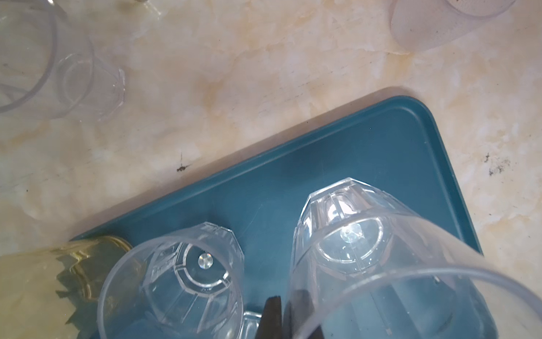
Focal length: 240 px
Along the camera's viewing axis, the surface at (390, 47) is 0.24 m out.
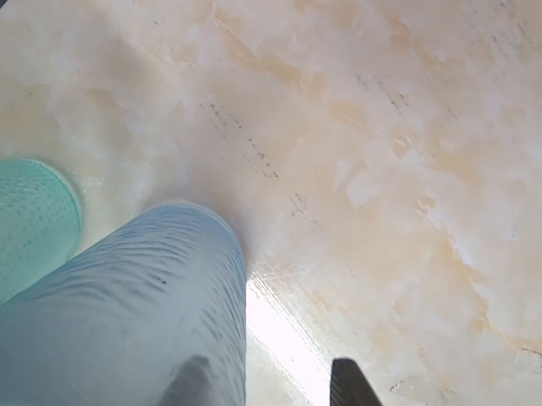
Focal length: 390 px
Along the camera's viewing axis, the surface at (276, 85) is 0.17 m out.
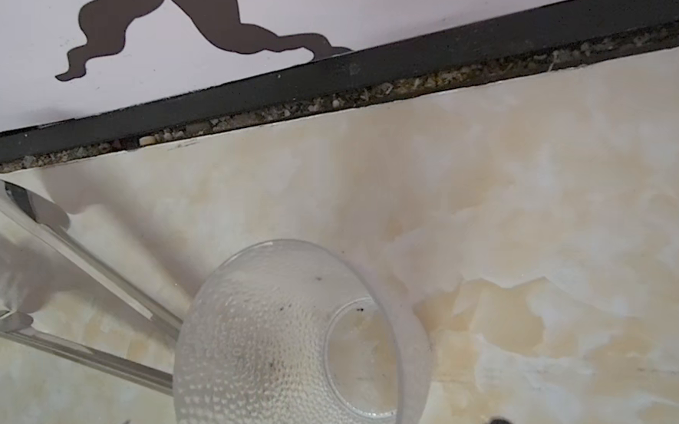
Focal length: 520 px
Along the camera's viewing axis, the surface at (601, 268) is 0.22 m out.
